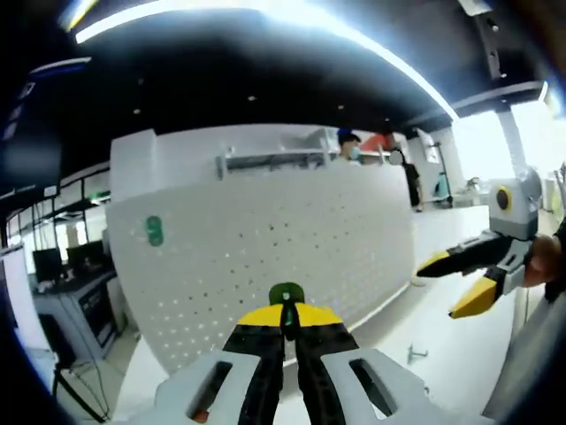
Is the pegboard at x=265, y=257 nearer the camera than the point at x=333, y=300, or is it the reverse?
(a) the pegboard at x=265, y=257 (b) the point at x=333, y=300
a

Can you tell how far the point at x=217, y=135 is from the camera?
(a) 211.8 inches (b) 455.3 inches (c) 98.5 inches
c

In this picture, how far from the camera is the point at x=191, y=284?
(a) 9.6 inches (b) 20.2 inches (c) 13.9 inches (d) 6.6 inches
a

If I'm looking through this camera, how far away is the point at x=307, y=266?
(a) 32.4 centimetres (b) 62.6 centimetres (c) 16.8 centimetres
a

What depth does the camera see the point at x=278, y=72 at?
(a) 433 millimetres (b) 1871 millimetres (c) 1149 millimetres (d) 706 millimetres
b

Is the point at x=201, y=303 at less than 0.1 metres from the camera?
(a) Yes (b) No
b

